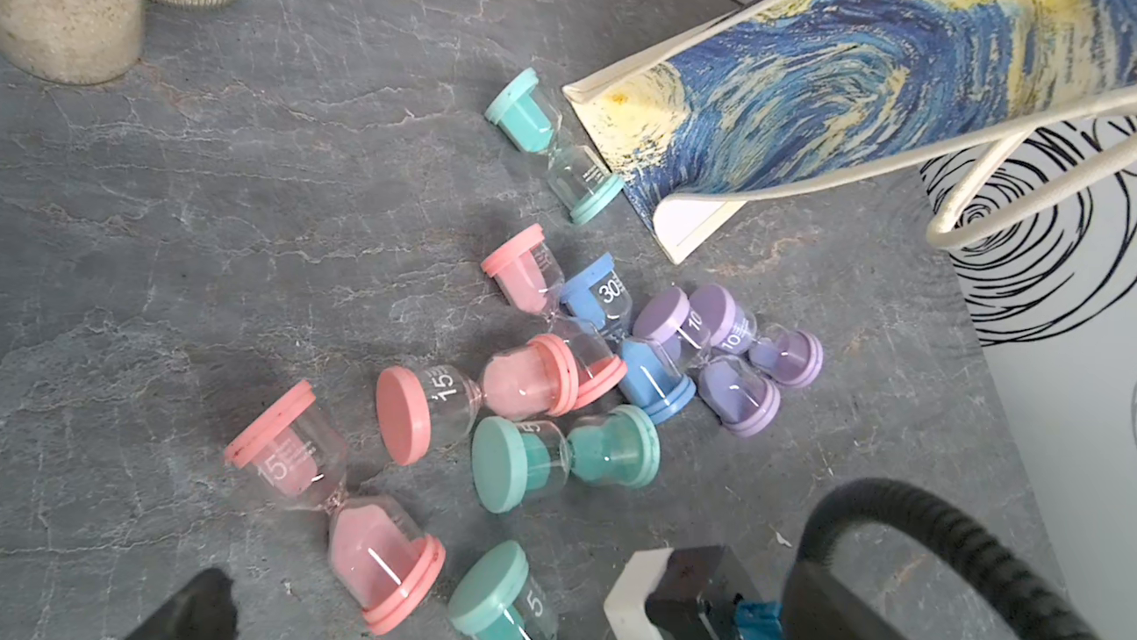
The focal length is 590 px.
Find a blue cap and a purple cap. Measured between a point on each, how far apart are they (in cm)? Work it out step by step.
Blue cap: at (515, 115), depth ≈ 39.7 cm
Purple cap: at (667, 308), depth ≈ 39.5 cm
Difference in the image plane ≈ 15.8 cm
Depth difference = 39.7 − 39.5 = 0.2 cm
Total distance = √(difference in the image plane² + depth difference²) = √(15.8² + 0.2²) = 15.8 cm
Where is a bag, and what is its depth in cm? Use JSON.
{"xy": [989, 9], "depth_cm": 31.3}
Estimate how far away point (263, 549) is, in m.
0.259
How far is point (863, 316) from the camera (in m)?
0.573
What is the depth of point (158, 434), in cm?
25.5
